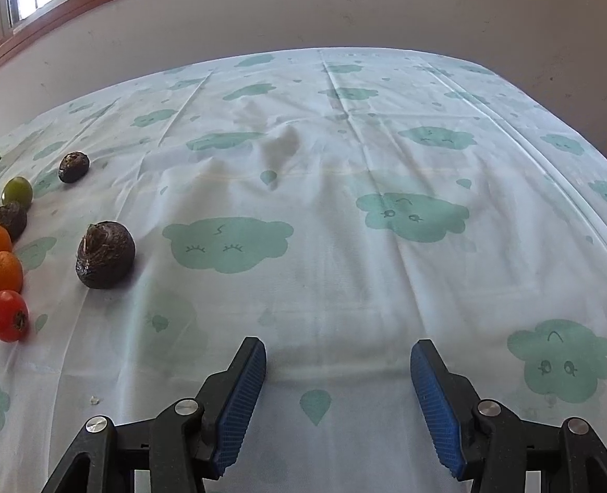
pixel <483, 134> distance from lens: 26 centimetres
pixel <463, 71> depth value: 45 centimetres
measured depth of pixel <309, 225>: 18 centimetres
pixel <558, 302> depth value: 13 centimetres
